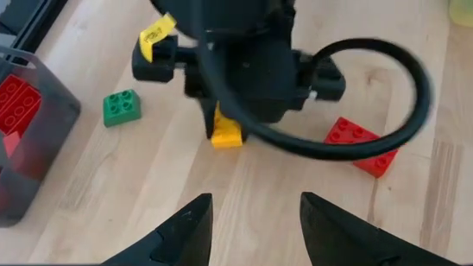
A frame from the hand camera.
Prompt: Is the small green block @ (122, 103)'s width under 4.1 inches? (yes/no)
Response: yes

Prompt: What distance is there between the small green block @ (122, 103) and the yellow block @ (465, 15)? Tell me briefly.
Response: 15.9 inches or so.

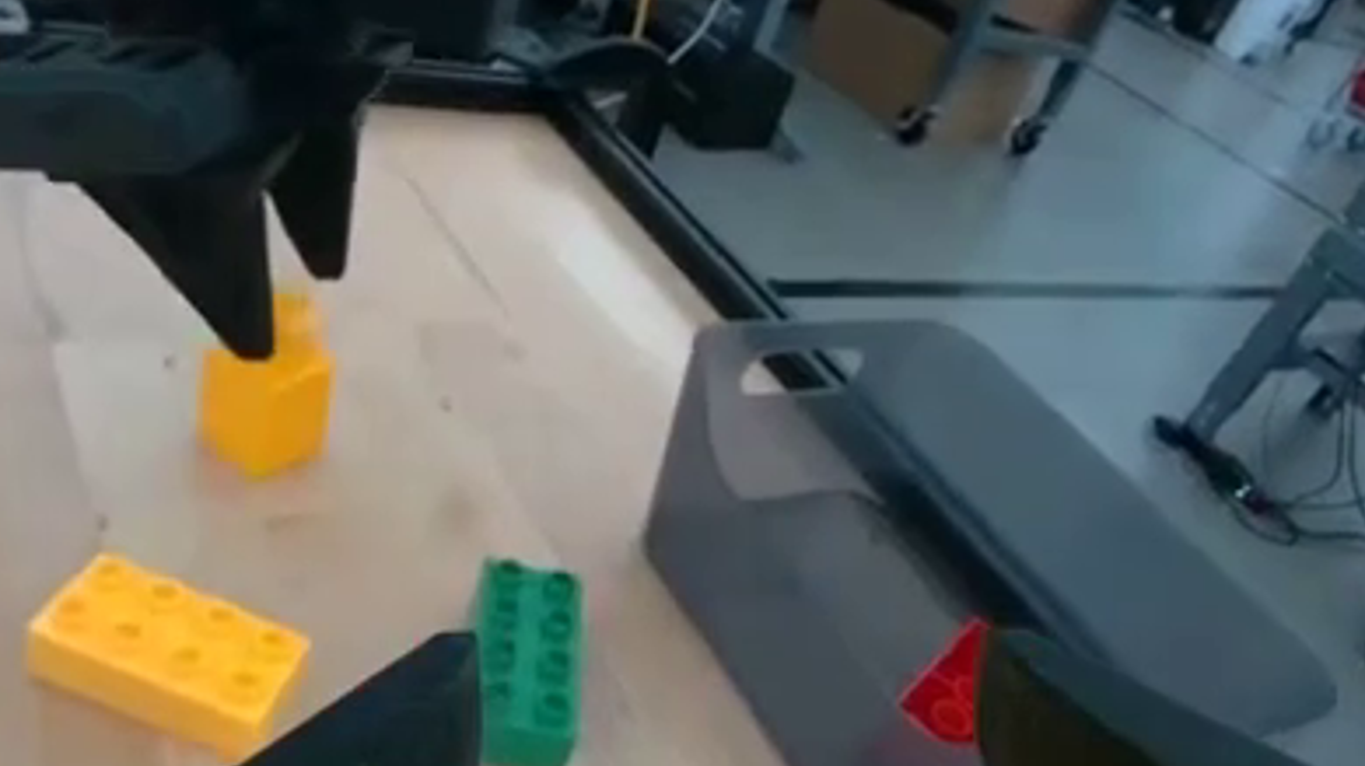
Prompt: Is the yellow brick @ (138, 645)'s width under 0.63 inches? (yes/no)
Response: no

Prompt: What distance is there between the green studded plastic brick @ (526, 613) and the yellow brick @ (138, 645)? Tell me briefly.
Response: 4.2 inches or so.

